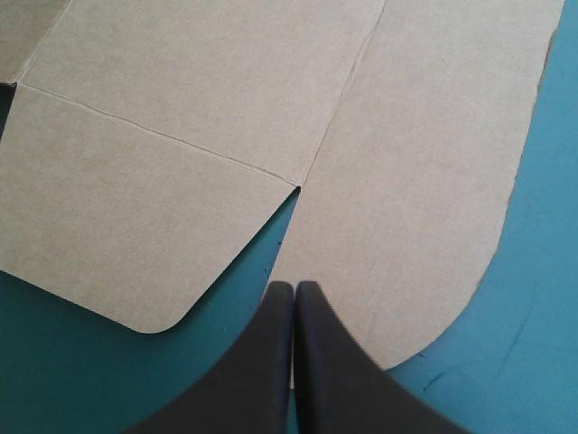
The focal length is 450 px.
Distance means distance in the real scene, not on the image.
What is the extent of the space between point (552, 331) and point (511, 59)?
0.450 ft

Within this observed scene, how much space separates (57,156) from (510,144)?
0.780 feet

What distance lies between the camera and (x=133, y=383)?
20.2 cm

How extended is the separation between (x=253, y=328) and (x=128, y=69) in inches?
8.55

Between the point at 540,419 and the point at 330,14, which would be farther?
the point at 330,14

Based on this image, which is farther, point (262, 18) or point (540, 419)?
point (262, 18)

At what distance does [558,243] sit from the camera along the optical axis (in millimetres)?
205

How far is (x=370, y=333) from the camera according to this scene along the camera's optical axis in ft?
0.655

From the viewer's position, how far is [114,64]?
10.45 inches

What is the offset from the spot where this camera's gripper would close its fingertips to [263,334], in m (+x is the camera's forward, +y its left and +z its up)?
(-0.033, 0.006, 0.005)

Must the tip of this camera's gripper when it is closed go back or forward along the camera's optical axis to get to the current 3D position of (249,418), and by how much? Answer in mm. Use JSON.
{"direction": "back", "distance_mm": 61}

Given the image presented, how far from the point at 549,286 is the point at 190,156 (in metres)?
0.183

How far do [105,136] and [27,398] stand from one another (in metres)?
0.133

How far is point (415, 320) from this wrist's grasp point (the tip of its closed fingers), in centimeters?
9.8

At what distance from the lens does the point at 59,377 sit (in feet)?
0.680

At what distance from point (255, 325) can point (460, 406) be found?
0.139 m

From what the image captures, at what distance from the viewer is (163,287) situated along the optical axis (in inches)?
8.42

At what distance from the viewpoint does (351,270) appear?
210 mm

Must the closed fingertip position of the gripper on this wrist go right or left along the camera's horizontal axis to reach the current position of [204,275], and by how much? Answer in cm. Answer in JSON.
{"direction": "left", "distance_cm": 4.1}

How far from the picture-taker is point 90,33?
0.903 ft

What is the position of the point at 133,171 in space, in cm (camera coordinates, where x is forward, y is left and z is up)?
(23.9, 8.3, 1.3)

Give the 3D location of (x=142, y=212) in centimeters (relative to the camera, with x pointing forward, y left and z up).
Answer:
(23.0, 7.5, -0.8)

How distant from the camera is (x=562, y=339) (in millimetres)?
193

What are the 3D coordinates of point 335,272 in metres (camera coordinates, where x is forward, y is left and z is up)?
(0.211, -0.022, -0.036)

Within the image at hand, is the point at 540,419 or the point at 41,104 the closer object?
the point at 540,419
